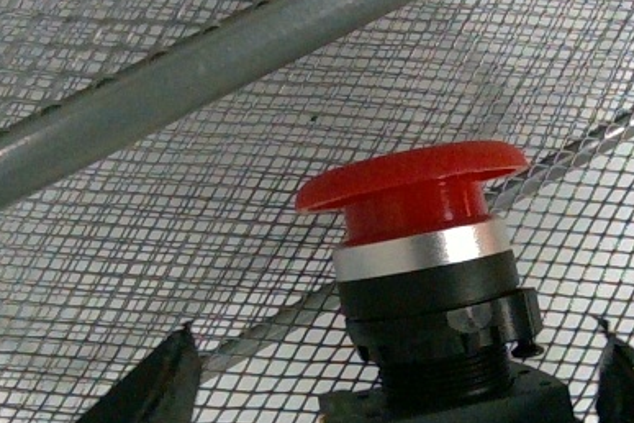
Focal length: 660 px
Determine how far the end effector tips are from the button at [421, 189]. A rough figure will do. Tell me briefly. -> Straight-line range from the fingertips to the button at [421, 189]: 1 inch.
